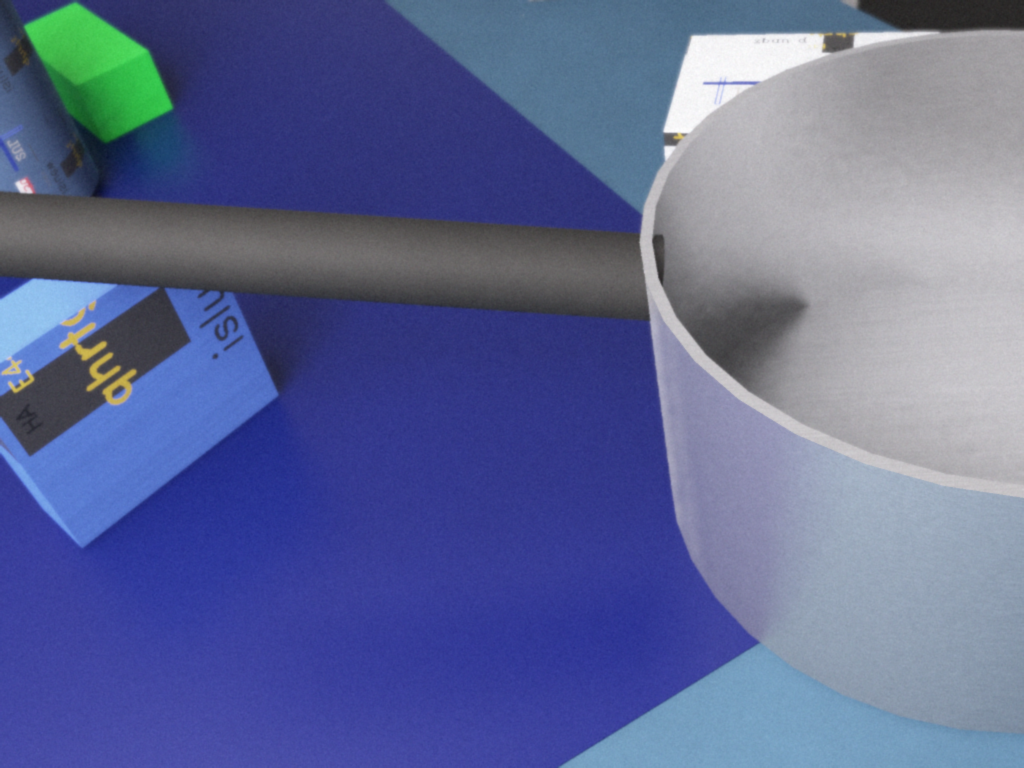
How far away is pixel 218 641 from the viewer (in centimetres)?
32.0

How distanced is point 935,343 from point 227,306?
0.758 ft

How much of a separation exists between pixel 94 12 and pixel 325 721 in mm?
515

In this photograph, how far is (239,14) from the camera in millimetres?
617

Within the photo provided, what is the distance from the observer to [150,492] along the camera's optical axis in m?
0.364

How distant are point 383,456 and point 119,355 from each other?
0.292 ft

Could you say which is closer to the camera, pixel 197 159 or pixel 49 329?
pixel 49 329

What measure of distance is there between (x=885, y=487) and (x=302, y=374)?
238 millimetres

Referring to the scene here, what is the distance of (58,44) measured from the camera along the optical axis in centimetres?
54.8

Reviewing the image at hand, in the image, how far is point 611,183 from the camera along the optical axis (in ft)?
1.473

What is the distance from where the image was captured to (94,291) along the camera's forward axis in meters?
0.320

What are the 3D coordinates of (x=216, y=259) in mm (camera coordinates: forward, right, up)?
(268, -73, 31)

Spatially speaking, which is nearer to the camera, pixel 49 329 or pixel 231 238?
pixel 231 238

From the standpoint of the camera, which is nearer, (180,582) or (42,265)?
(42,265)

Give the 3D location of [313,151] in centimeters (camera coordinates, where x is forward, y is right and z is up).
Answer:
(50.2, -9.2, 10.8)

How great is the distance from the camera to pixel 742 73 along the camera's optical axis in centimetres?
37.9

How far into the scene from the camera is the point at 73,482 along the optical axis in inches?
13.38
